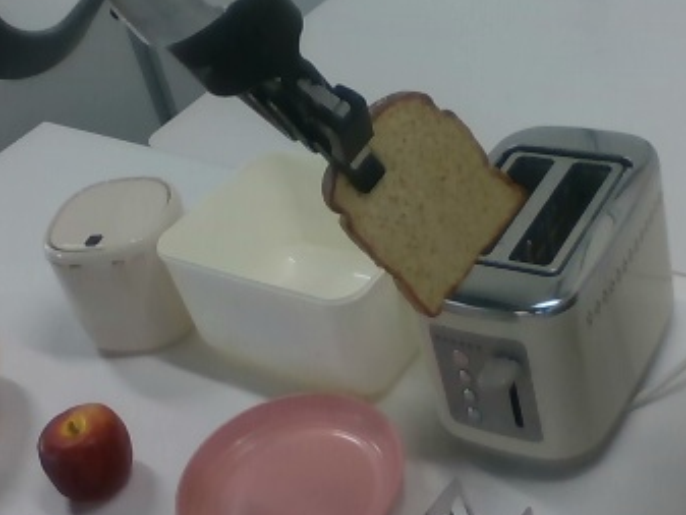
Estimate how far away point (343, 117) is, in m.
0.718
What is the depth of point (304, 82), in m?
0.727
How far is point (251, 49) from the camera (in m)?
0.700
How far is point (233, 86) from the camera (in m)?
0.715
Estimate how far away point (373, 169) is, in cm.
80.1
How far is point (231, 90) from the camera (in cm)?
71.8
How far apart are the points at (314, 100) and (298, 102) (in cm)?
1.0
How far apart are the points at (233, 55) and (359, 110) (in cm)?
8.1
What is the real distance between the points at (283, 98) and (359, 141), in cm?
5.7
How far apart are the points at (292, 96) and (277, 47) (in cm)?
3.2
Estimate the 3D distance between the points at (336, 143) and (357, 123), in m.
0.017
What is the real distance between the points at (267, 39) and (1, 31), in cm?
17.0
